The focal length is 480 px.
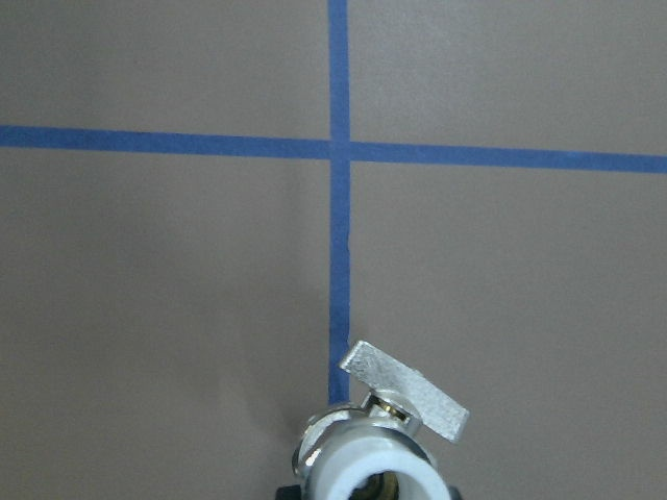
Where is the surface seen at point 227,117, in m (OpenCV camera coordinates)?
(-0.051, -0.065, 0.233)

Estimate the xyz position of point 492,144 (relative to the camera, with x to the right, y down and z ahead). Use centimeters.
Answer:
(8.2, -5.6, 25.1)

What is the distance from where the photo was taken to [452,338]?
0.24 meters

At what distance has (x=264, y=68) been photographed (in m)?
0.24

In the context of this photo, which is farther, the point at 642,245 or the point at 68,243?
the point at 642,245

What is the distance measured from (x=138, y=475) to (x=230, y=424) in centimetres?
4.5

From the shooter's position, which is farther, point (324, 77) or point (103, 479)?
point (324, 77)

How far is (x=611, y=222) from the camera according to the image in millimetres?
256

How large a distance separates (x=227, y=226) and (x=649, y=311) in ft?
0.73

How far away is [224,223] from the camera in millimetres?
228

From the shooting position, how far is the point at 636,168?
0.858ft

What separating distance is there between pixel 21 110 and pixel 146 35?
2.63 inches

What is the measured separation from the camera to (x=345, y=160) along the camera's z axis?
23.9 cm

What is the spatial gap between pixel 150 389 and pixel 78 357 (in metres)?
0.03

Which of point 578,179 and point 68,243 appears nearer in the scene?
point 68,243

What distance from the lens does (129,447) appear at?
21.3cm

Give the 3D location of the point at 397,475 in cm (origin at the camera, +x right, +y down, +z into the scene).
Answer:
(1.9, 6.7, 14.6)

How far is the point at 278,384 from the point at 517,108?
186 millimetres

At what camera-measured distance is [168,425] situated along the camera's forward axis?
21.6cm

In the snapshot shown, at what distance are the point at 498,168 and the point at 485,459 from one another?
0.15 meters

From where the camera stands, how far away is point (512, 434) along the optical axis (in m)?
0.24
